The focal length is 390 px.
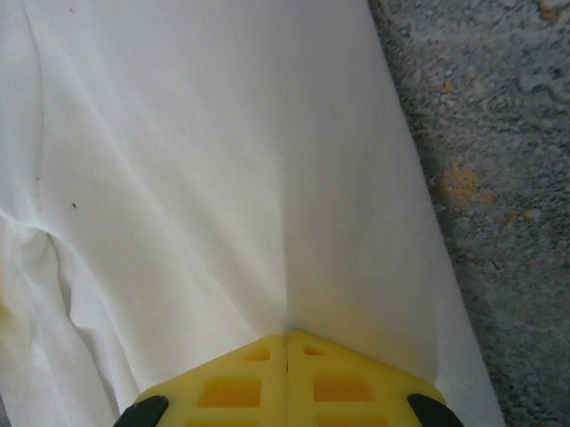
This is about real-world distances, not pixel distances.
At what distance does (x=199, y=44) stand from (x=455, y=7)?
0.068 metres

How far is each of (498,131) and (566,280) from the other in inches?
1.03

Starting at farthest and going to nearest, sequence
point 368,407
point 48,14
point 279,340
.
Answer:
point 48,14, point 279,340, point 368,407

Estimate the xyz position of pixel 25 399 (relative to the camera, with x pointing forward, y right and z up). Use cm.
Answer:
(20.5, -13.7, -9.9)

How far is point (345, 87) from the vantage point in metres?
0.086

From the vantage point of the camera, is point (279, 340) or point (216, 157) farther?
point (216, 157)

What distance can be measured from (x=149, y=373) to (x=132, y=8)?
0.383 ft

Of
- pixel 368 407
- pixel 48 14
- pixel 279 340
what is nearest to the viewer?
pixel 368 407

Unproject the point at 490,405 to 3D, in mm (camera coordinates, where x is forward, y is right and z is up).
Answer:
(77, 41, -38)

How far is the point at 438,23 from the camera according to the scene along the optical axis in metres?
0.064

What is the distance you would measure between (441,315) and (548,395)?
0.82 inches

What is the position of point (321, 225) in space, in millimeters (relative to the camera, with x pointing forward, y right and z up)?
(99, 9, -3)

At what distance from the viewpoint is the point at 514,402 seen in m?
0.072

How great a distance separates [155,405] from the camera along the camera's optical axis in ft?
0.203

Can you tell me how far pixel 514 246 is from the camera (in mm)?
65

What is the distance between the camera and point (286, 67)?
0.307 ft

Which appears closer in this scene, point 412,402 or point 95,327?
point 412,402

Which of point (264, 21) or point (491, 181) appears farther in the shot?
point (264, 21)

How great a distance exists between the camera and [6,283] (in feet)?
0.608

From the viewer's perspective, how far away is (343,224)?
96 millimetres

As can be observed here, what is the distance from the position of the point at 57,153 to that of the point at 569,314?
0.167m

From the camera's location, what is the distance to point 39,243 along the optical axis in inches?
6.41

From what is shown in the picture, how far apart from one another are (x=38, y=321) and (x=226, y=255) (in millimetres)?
109
